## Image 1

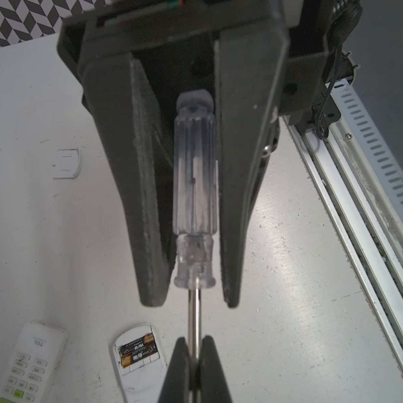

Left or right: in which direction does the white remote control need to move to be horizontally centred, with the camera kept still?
Right.

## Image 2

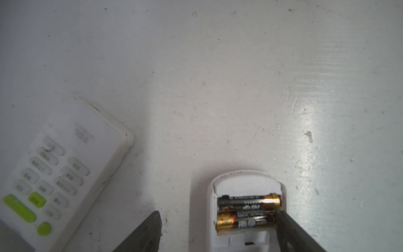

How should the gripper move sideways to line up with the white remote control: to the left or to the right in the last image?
Left.

